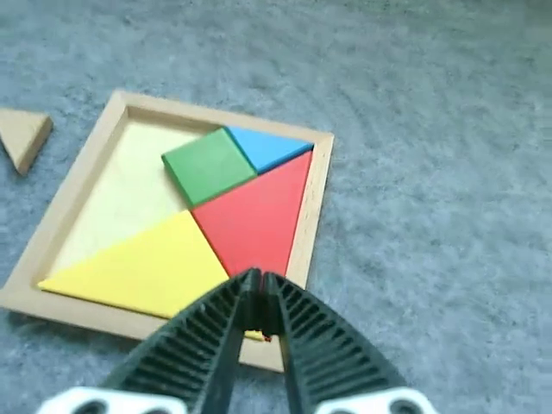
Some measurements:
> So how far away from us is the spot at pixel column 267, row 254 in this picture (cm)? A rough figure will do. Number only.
17
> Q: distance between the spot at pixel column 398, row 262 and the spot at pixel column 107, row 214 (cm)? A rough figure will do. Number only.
14
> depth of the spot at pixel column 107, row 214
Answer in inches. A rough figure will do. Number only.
7
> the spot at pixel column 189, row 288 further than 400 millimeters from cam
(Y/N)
N
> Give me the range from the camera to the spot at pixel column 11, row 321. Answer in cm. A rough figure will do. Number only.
16
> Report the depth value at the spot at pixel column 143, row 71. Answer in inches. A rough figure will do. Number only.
9
